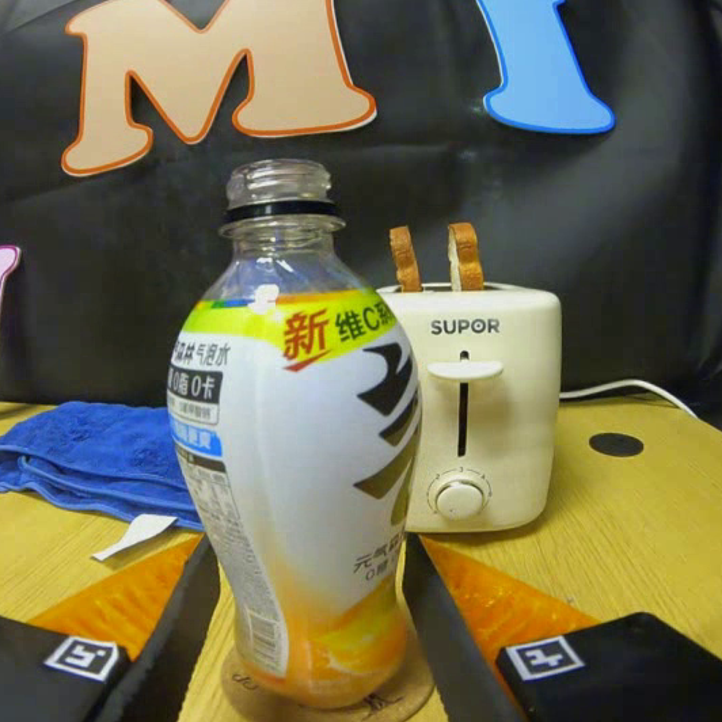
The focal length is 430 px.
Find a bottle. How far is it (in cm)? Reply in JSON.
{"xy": [292, 372], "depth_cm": 7.3}
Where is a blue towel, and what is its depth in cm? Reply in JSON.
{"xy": [86, 453], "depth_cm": 27.9}
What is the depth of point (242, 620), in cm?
10.0
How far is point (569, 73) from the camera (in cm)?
30.4
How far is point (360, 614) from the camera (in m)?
0.090
